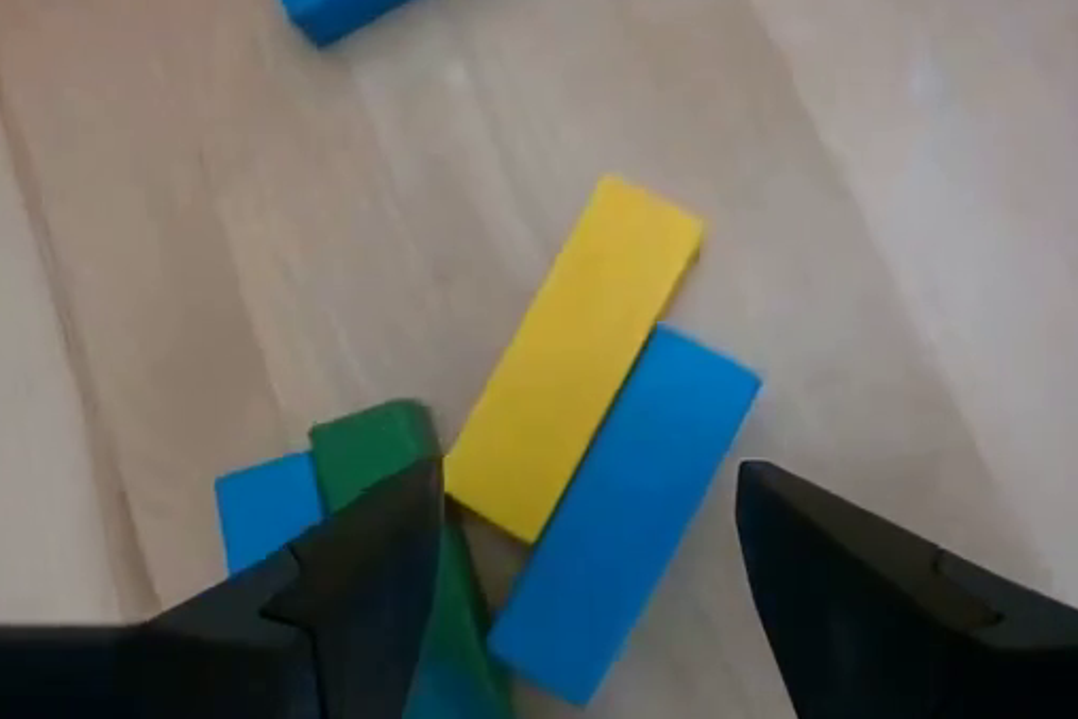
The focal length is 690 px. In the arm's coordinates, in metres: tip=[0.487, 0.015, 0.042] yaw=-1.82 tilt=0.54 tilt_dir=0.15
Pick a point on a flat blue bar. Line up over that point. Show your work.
Flat blue bar: pixel (626, 509)
Spot straight below the gripper: (612, 479)
Error right in the image ≈ 0.003 m
Error up in the image ≈ -0.007 m
Image right, in the arm's axes = (cos(yaw), sin(yaw)) = (cos(-1.82), sin(-1.82)) = (-0.247, -0.969)
Image up, in the arm's axes = (-sin(yaw), cos(yaw)) = (0.969, -0.247)
Move = error right · image right + error up · image up = 0.003 · (-0.247, -0.969) + (-0.007) · (0.969, -0.247) = (-0.008, -0.001) m
Goal = tip + move = (0.487, 0.015) + (-0.008, -0.001) = (0.479, 0.014) m
Distance to move = √((-0.008)² + (-0.001)²) = 0.008 m
Lined up before the move (within 0.02 m)? 0.008 < 0.02, so yes
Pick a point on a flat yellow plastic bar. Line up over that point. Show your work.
Flat yellow plastic bar: pixel (573, 356)
Spot straight below the gripper: (612, 479)
Error right in the image ≈ -0.007 m
Error up in the image ≈ 0.024 m
Image right, in the arm's axes = (cos(yaw), sin(yaw)) = (cos(-1.82), sin(-1.82)) = (-0.247, -0.969)
Image up, in the arm's axes = (-sin(yaw), cos(yaw)) = (0.969, -0.247)
Move = error right · image right + error up · image up = -0.007 · (-0.247, -0.969) + 0.024 · (0.969, -0.247) = (0.025, 0.001) m
Goal = tip + move = (0.487, 0.015) + (0.025, 0.001) = (0.512, 0.016) m
Distance to move = √(0.025² + 0.001²) = 0.025 m
Lined up before the move (within 0.02 m)? 0.025 ≥ 0.02, so no
